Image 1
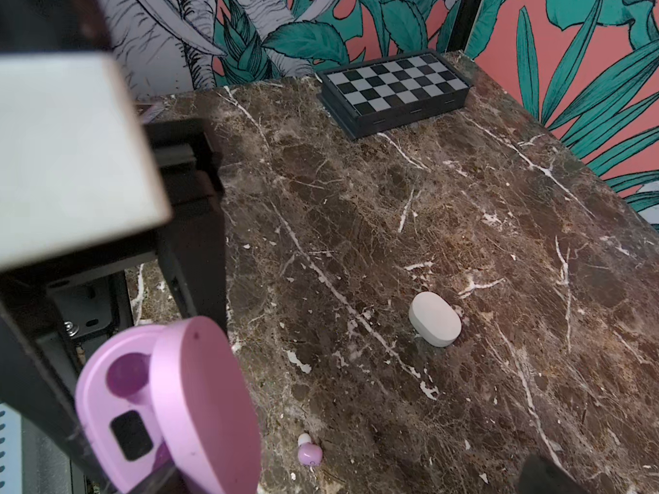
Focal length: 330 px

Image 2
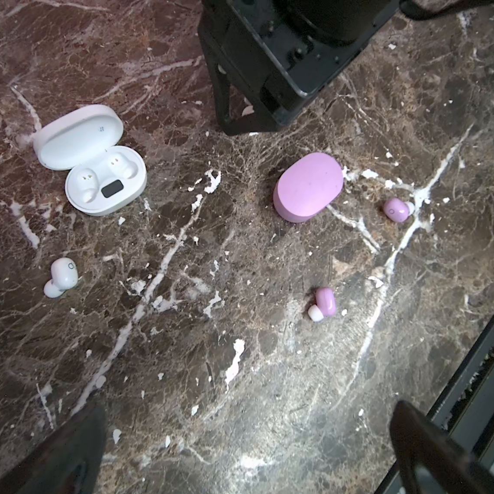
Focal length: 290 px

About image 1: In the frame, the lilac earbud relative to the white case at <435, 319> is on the left.
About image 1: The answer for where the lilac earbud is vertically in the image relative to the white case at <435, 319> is down.
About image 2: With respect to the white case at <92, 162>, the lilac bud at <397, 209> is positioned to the right in the frame.
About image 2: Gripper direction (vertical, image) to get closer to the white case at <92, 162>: up.
